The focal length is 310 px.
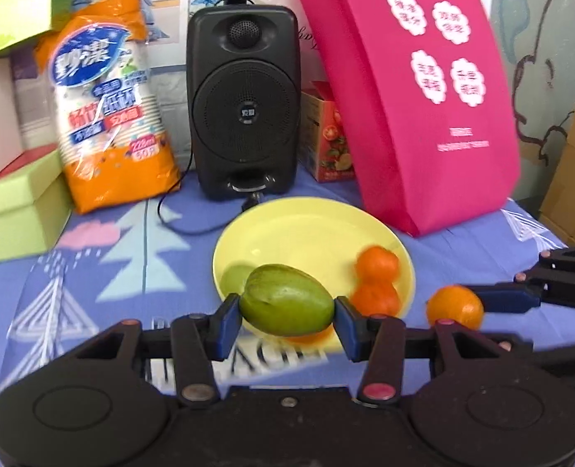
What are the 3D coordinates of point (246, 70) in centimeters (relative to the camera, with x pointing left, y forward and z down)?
(4.3, 28.9, -17.0)

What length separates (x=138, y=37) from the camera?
0.294 meters

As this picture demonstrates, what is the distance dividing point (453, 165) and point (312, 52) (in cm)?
26.1

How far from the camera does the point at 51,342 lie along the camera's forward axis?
0.194 m

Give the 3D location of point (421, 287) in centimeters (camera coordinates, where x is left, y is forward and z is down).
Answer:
(-13.0, 27.8, 5.3)

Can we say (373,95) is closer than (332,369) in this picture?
No

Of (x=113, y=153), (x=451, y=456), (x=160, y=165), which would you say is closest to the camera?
(x=451, y=456)

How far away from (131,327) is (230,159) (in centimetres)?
27.6

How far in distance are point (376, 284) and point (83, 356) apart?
0.707ft

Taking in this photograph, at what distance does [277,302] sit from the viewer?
0.446 ft

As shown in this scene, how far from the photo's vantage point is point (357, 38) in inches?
10.63

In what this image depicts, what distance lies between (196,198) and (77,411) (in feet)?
1.139

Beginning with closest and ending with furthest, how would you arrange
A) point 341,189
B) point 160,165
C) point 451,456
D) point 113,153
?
1. point 451,456
2. point 113,153
3. point 160,165
4. point 341,189

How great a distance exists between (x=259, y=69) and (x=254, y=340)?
26.3cm

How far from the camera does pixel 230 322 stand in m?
0.121

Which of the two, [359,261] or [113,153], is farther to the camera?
[113,153]

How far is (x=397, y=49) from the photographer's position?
29.1 centimetres

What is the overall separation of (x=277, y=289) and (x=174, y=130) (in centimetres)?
36.5

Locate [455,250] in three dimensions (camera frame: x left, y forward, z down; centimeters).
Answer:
(-19.5, 32.2, 2.1)

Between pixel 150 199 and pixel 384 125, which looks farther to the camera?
pixel 150 199

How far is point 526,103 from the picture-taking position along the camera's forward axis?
62.2cm

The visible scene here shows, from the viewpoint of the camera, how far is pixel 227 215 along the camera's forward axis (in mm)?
350

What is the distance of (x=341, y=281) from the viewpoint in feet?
0.920
